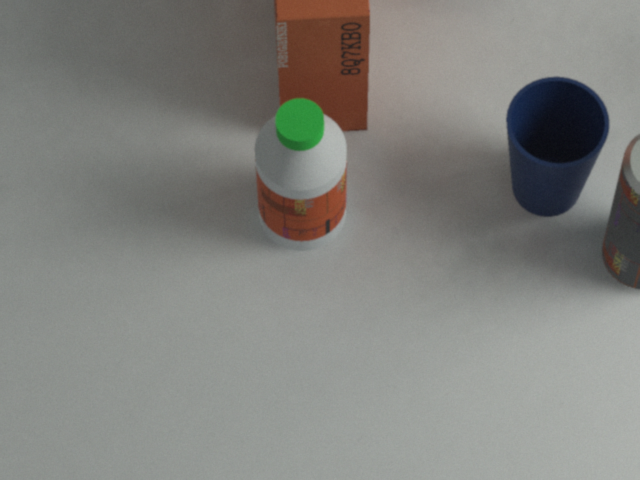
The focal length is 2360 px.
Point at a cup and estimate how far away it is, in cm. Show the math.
Position in the image: (554, 136)
Edge pixels: (506, 124), (593, 165)
Size in the image = √((593 − 506)² + (165 − 124)²) = 96 px
True size ≈ 6.0 cm
Distance from the camera = focal length × true size / size in the image = 2360 × 6.0 / 96 = 147.5 cm
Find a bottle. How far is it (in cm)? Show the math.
Position in the image: (301, 176)
Edge pixels: (256, 174), (346, 174)
Size in the image = 346 − 256 = 90 px
True size ≈ 5.7 cm
Distance from the camera = focal length × true size / size in the image = 2360 × 5.7 / 90 = 149.5 cm
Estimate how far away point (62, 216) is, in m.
1.56
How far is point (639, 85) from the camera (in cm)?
160.4
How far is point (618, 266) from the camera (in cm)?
151.9
